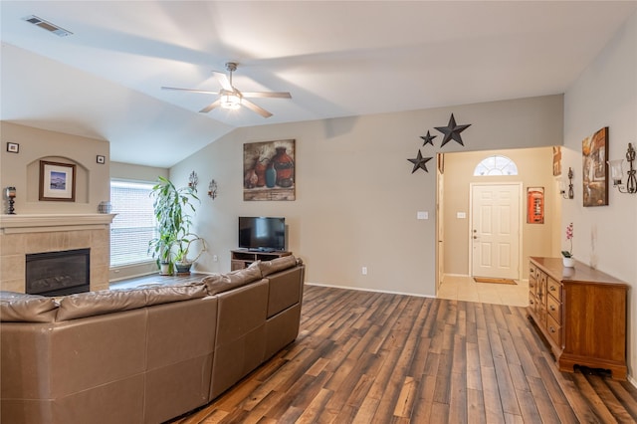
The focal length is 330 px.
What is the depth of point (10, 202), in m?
4.363
